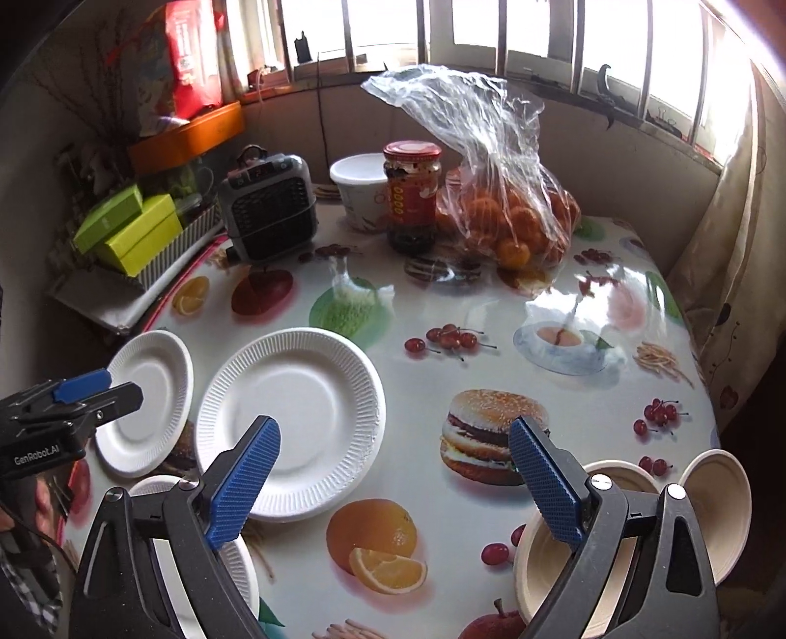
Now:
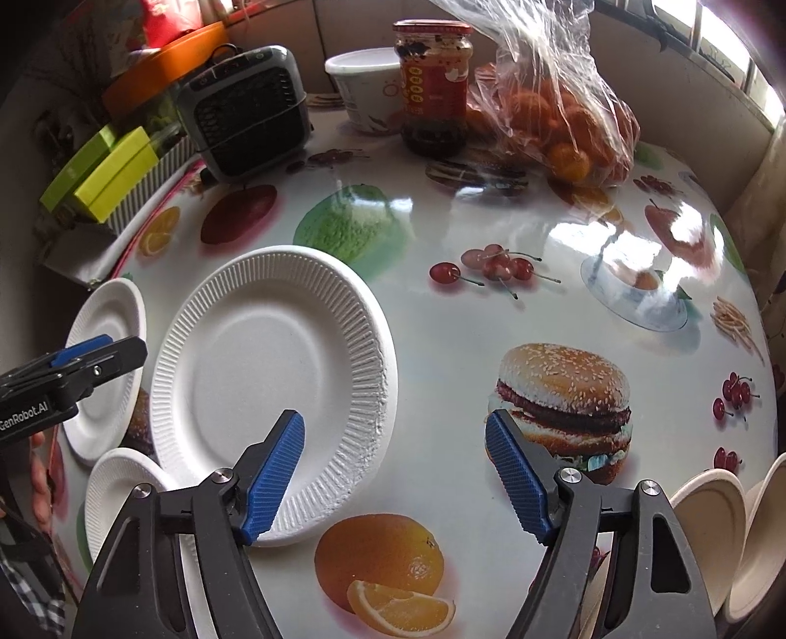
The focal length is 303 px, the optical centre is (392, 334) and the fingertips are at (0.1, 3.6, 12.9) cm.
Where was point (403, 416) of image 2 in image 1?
[388, 436]
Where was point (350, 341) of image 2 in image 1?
[356, 389]
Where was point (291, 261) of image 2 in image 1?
[313, 338]
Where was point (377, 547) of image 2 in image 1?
[370, 523]
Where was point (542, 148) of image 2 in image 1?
[492, 243]
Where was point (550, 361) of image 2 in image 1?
[485, 400]
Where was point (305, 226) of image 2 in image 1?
[317, 309]
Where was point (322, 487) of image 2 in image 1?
[335, 477]
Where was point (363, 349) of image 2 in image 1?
[365, 394]
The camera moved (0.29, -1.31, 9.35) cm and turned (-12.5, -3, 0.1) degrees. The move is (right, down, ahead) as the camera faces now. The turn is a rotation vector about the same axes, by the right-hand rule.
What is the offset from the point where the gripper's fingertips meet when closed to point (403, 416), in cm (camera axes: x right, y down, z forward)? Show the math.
Match in image 1: (388, 436)
Lens distortion: too large to triangulate
Depth by eye ~ 15.3 cm
Right of the camera = (x - centre x) * depth / focal length = (403 - 392) * 15.3 / 303 = 0.6 cm
Down from the camera = (y - centre y) * depth / focal length = (416 - 334) * 15.3 / 303 = 4.1 cm
From the fingertips = (right, down, depth) - fingertips = (0.6, 4.1, 15.3) - (0.1, 3.6, 12.9) = (0.5, 0.5, 2.4) cm
Between the fingers? no
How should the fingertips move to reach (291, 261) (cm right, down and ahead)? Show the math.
Match in image 1: (313, 338)
Lens distortion: too large to triangulate
Depth by eye ~ 17.8 cm
Right of the camera ~ -6.3 cm
Down from the camera ~ -4.5 cm
From the fingertips = (right, down, depth) - fingertips = (-6.3, -4.5, 17.8) - (0.1, 3.6, 12.9) = (-6.4, -8.1, 4.9) cm
Between the fingers? no
